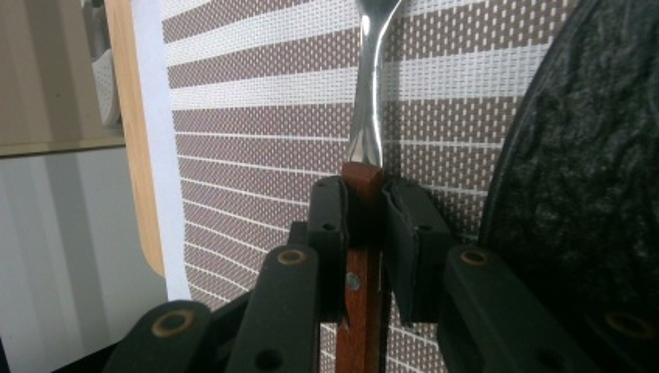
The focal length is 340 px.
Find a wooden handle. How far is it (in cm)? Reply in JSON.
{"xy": [358, 334], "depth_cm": 10.1}
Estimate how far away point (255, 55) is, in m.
0.13
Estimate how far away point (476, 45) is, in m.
0.08
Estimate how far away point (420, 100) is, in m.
0.10
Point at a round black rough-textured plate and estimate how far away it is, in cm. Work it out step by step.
Position in the image: (571, 226)
Edge pixels: (568, 20), (568, 302)
Size in pixels = 302 − 20 = 282 px
Actual size ≈ 4.8 cm
Distance from the camera = focal length × actual size ÷ size in pixels = 340 × 4.8 ÷ 282 = 5.8 cm
